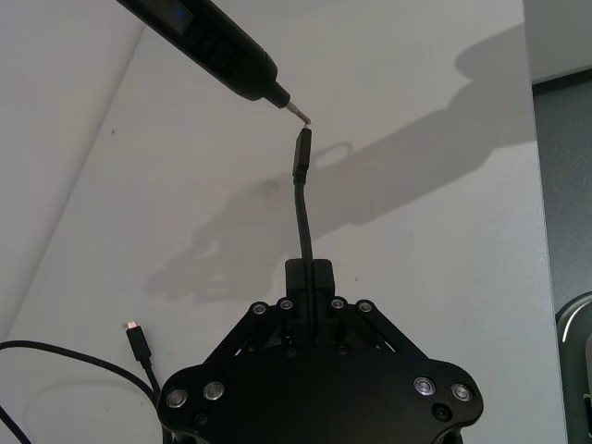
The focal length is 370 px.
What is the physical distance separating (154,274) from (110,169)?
6.40 inches

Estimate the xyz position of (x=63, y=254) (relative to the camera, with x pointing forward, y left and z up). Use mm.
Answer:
(358, 230, -31)

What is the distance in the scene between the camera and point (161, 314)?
0.281m

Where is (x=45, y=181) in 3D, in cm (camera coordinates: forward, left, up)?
(40.9, 28.3, 4.7)

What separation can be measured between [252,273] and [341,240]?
6.9cm

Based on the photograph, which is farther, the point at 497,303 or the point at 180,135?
the point at 180,135

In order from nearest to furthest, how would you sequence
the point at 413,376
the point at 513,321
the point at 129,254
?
the point at 413,376 < the point at 513,321 < the point at 129,254

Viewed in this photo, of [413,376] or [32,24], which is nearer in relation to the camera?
[413,376]

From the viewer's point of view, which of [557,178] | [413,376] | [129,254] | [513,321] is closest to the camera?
[413,376]

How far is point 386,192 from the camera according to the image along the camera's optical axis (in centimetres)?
26.9

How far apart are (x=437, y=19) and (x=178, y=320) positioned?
0.361 m

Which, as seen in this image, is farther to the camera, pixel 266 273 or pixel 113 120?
pixel 113 120

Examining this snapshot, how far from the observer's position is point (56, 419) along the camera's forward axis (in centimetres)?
28.5

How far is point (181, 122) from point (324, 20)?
0.197 metres

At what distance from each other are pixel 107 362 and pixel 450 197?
0.285 metres

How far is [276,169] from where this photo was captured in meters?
0.313

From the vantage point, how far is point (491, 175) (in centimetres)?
25.2

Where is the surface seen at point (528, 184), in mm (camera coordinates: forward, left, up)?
(240, -155, 26)

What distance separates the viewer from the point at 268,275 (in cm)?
26.4

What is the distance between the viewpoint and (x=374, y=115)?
0.312 m

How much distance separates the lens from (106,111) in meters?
0.466

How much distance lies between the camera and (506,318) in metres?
0.203

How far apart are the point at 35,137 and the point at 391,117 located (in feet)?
1.273
